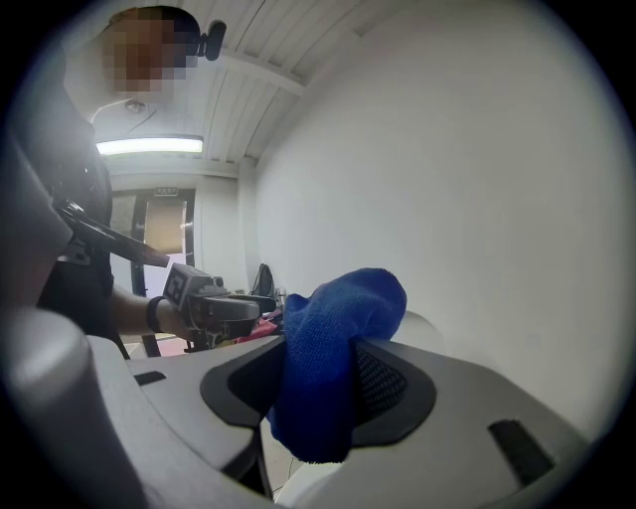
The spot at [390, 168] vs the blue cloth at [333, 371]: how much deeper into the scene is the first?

41.9 centimeters

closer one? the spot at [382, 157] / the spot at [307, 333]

the spot at [307, 333]

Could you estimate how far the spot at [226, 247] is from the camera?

186.5 centimeters

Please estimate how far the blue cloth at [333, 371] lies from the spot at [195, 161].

276.9 centimeters

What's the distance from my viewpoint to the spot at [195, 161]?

161.1 centimeters

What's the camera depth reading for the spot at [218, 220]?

185.9 centimeters

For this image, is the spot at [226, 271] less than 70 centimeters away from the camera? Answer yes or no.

no

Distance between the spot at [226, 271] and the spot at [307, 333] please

214.2 centimeters

